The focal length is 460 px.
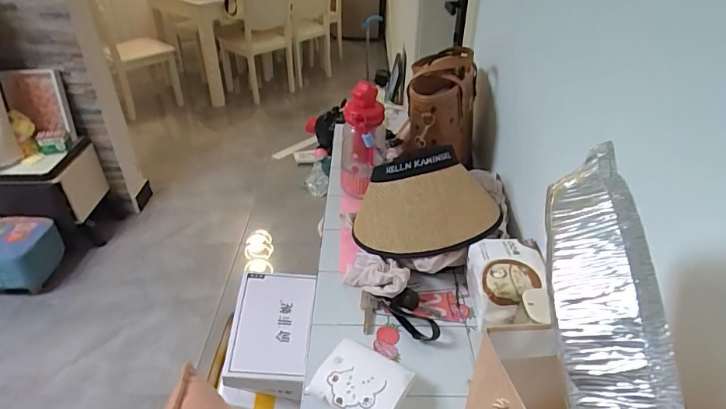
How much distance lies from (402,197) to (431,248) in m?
0.090

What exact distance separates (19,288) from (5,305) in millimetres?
91

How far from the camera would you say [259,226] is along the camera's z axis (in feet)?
8.949

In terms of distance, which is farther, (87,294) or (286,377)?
(87,294)

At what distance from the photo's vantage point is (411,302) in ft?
2.063

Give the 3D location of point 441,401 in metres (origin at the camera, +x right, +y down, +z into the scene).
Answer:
(0.087, 0.218, 0.515)

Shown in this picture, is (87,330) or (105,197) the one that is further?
(105,197)

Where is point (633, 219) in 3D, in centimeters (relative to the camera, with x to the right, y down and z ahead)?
(9.9, 0.6, 16.9)

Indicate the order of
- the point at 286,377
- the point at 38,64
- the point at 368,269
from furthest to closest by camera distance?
the point at 38,64
the point at 286,377
the point at 368,269

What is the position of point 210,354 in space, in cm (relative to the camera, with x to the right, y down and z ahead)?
(-59.3, 58.0, 180.2)

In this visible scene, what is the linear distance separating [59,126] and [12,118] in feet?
0.653

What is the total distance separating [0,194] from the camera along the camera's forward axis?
6.909ft

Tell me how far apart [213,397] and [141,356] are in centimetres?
129.6

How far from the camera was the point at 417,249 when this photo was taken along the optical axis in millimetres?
640

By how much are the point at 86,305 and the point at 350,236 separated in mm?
1844

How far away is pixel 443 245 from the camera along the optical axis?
629 mm

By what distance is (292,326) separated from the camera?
120.0 cm

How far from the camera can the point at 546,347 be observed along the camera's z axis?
33.2cm

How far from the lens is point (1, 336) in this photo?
6.285 feet

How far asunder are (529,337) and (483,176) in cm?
51.9

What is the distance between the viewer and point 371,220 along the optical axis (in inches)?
27.94

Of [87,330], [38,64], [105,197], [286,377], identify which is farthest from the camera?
[105,197]

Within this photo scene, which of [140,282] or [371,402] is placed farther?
[140,282]
